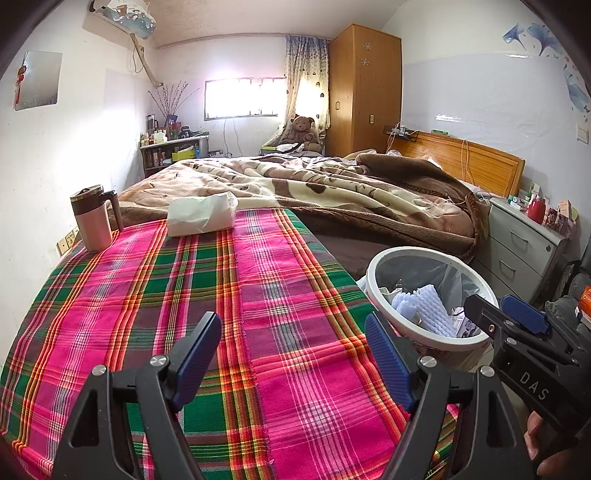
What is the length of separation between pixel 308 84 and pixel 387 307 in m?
2.78

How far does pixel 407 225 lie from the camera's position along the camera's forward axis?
0.65 meters

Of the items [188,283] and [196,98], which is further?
[196,98]

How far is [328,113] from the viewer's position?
2.28m

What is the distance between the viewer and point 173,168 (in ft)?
4.00

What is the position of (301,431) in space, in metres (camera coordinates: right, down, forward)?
(0.007, 0.139, 0.140)

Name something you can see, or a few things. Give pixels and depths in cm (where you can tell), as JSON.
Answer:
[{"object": "steel mug", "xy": [92, 220]}, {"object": "plaid tablecloth", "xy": [229, 295], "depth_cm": 28.2}, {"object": "tissue pack", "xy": [201, 216], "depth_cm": 40.3}]

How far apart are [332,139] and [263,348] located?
2603mm

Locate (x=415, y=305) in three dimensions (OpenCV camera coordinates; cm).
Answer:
(15.3, 6.3, 24.8)

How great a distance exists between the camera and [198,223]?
1.305 feet

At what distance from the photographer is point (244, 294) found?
0.29 meters

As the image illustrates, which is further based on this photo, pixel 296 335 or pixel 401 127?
pixel 401 127

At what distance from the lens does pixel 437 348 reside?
21.2 centimetres

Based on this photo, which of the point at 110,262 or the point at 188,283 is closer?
the point at 188,283

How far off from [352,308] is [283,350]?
10.3cm

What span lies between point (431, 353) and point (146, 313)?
14.24 inches

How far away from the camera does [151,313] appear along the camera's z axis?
244mm

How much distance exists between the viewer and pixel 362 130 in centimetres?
185.5
